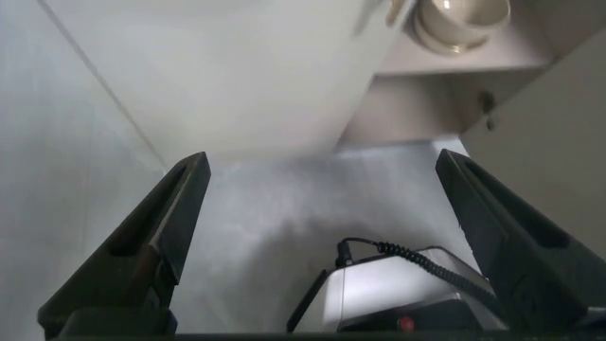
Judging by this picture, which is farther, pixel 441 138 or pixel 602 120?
pixel 441 138

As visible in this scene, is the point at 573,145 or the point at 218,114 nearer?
the point at 218,114

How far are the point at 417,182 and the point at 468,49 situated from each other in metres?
0.463

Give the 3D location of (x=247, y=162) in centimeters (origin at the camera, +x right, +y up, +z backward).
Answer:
(-13.2, 2.6, -71.7)

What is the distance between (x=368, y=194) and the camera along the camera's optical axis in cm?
90.2

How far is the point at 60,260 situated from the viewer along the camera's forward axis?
352mm

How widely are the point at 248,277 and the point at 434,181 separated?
614 mm

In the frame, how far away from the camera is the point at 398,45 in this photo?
0.549 meters

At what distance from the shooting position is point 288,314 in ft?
2.485

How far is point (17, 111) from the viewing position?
30.2 cm

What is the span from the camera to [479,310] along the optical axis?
1.865 feet

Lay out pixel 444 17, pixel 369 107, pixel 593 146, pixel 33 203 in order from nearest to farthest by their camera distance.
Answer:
1. pixel 33 203
2. pixel 444 17
3. pixel 593 146
4. pixel 369 107

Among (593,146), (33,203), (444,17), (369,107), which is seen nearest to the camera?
(33,203)

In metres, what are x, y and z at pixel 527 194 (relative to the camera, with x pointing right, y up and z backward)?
(0.526, -0.049, -0.717)

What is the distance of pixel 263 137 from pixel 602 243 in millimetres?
701

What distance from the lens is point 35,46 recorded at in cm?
31.8

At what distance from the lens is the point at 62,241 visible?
358 millimetres

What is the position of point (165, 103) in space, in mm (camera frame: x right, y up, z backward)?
(-205, 103, -449)

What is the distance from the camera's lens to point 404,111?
857 mm

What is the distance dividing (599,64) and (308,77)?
509mm

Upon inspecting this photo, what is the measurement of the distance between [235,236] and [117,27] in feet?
1.922

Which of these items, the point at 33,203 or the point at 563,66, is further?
the point at 563,66

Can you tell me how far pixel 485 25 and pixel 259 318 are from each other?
781mm
